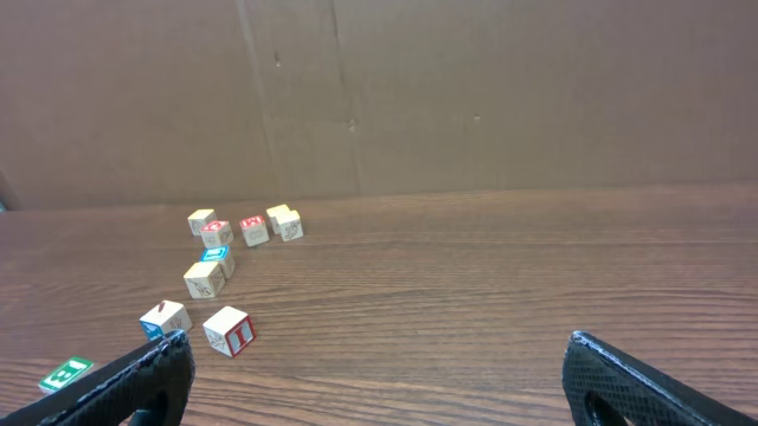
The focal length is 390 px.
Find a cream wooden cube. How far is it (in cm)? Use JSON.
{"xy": [204, 279], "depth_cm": 42.9}
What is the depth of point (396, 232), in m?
0.528
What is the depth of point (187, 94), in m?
0.638
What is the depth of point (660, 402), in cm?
6.3
